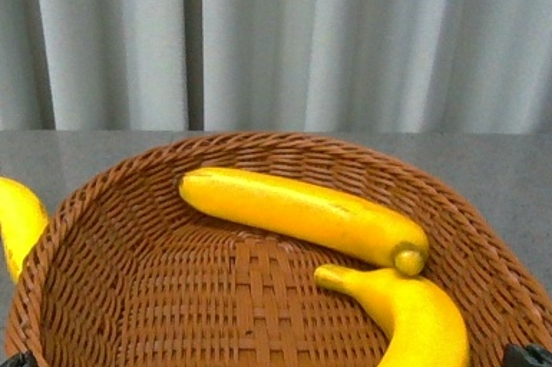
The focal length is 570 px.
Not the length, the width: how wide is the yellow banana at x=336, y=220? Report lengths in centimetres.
3.8cm
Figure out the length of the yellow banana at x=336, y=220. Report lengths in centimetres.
17.4cm
